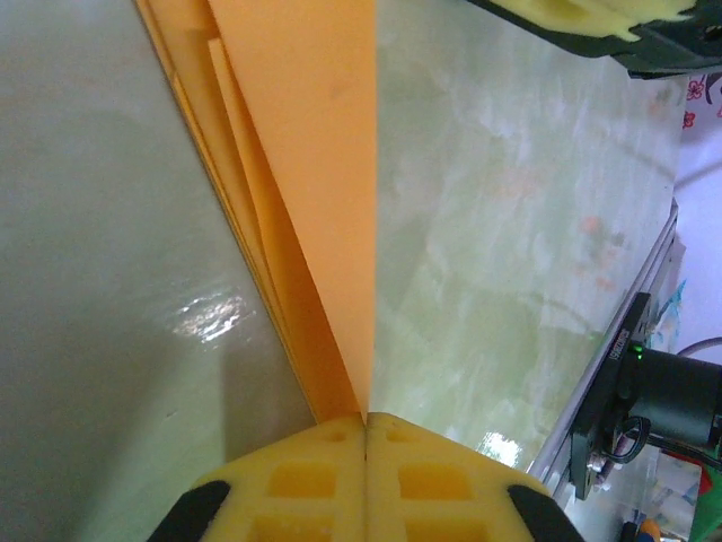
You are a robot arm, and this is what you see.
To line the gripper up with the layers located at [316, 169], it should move 0.8cm left and 5.2cm up.
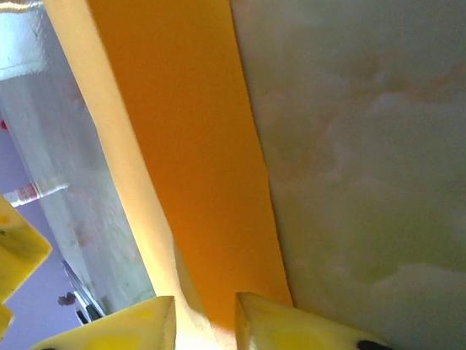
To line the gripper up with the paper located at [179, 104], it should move 0.6cm left and 5.7cm up.
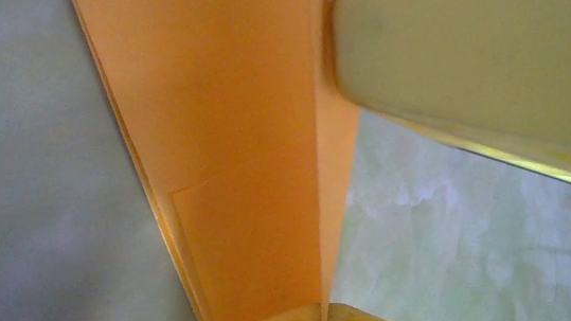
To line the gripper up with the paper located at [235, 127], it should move 1.9cm left and 3.7cm up.
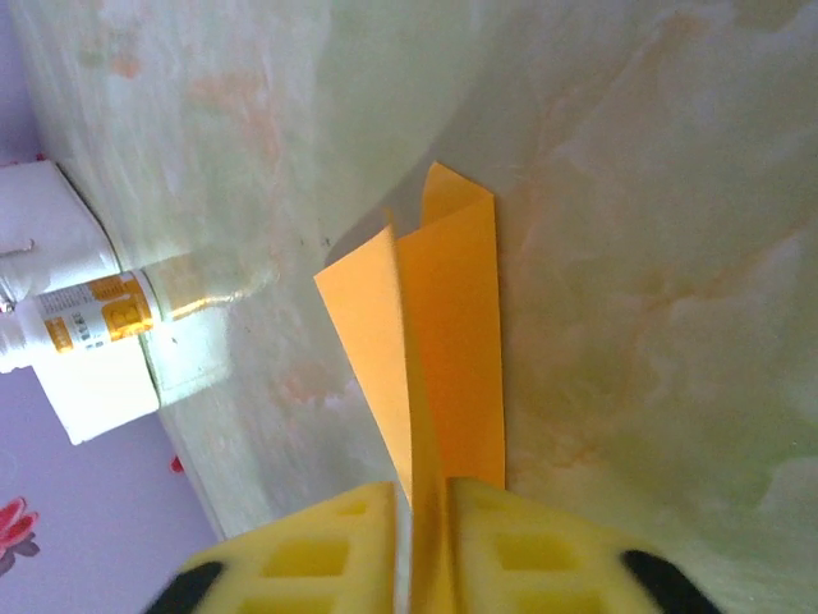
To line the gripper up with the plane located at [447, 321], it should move 0.6cm right and 2.4cm up.
